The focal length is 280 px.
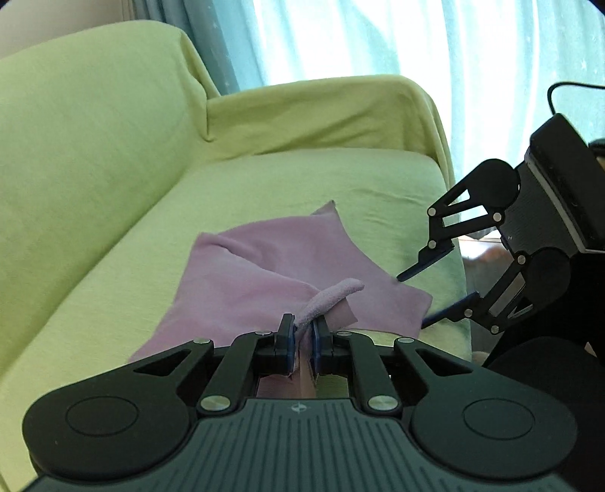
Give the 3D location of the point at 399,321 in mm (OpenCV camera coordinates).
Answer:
(78, 53, 215)

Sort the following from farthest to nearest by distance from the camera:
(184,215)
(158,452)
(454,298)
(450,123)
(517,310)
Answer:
(450,123) → (184,215) → (454,298) → (517,310) → (158,452)

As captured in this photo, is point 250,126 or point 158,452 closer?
point 158,452

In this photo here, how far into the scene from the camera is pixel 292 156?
618mm

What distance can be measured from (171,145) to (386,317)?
23.45 inches

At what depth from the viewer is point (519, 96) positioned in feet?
1.732

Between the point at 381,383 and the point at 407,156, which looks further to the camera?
the point at 407,156

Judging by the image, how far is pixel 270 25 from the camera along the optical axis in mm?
611

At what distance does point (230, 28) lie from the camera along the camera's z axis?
623mm

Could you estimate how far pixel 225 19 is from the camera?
599 millimetres

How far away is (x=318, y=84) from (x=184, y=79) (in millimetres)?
344

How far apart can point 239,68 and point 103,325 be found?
787 millimetres

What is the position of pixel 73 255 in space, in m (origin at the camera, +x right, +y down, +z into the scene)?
(-0.372, 0.000, 0.352)

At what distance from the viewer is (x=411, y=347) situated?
86 millimetres

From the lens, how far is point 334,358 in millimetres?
97

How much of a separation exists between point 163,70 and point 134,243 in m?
0.426

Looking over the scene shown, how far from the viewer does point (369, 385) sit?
0.067 meters

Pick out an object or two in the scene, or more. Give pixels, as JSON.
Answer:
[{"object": "purple cloth", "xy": [272, 257]}]
